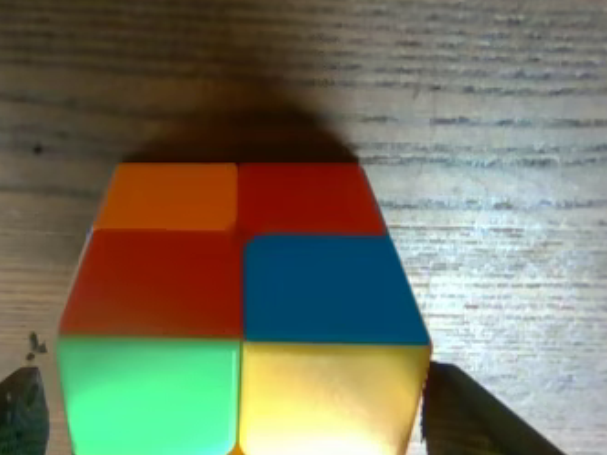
**Checking: how far is the little multi-coloured puzzle cube from my camera right now in millimeters? Just the number.**
80

**If the end effector should aim straight at the little multi-coloured puzzle cube, what in-plane move is needed in millimeters? Just the number. Use signs: + is left and down.**
[-4, -18]

